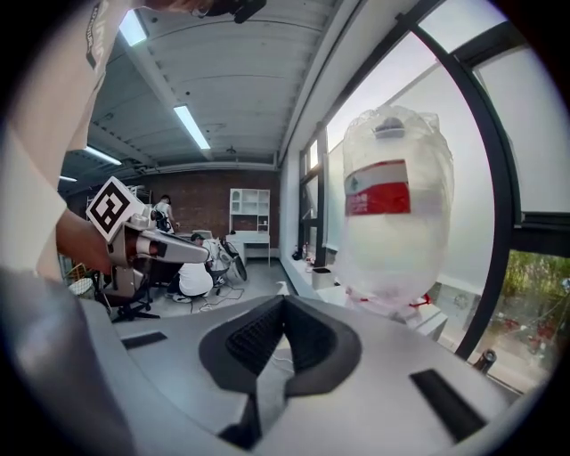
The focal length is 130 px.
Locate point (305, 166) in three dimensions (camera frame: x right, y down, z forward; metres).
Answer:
(0.366, -1.282, 2.574)

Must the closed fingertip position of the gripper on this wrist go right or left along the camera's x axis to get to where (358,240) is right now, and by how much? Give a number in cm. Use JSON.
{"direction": "right", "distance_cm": 15.2}

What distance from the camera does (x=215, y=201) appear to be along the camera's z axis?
3.13 meters

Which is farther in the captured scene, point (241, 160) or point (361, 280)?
point (241, 160)

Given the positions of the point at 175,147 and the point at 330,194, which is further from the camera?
the point at 175,147

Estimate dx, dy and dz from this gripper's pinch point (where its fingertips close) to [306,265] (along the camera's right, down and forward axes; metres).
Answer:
(0.306, 0.534, 1.966)

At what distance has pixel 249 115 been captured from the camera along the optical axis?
184.4 cm

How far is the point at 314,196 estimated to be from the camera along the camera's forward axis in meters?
2.22

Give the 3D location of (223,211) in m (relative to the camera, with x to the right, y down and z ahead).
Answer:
(-1.619, -0.441, 3.192)

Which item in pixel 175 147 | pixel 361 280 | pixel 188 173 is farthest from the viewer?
pixel 188 173

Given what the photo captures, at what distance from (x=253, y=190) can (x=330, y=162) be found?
2193 mm

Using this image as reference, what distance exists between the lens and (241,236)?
3.20m

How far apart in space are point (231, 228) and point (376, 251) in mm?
3383

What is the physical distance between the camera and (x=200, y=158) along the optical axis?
2919 millimetres

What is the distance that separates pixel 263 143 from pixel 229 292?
311.6cm

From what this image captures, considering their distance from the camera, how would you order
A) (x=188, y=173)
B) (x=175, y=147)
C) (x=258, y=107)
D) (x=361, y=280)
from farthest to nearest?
(x=188, y=173) > (x=175, y=147) > (x=258, y=107) > (x=361, y=280)

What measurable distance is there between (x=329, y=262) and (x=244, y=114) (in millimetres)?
2732

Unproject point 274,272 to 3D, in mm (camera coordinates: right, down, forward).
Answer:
(-282, 924, 2780)

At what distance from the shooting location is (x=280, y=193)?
3.33m

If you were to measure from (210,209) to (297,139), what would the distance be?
8.557 feet

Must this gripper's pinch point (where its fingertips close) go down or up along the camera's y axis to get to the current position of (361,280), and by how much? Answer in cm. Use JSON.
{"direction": "down", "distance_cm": 5.8}

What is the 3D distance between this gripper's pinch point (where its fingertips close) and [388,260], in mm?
222

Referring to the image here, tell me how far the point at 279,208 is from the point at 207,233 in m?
1.84

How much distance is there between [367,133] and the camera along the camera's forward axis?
0.733ft

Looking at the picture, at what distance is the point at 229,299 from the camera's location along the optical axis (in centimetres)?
163.0

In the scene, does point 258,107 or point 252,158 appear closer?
point 258,107

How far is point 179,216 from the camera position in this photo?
2933 millimetres
